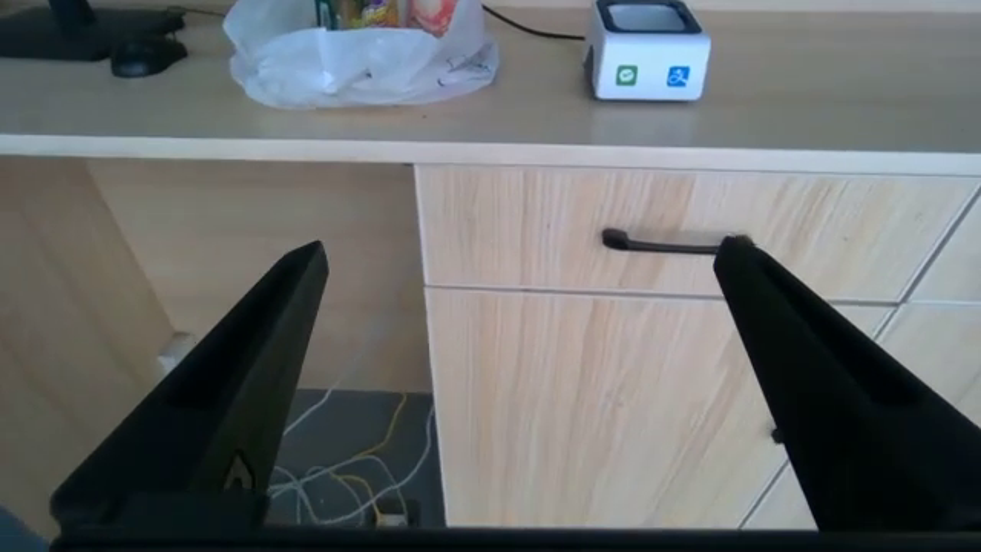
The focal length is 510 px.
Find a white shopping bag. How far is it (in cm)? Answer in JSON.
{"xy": [304, 66], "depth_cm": 35.8}
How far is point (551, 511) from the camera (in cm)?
75.5
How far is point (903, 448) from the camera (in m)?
0.07
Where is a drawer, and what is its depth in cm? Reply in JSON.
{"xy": [512, 223], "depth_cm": 43.5}
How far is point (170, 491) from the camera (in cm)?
6.1
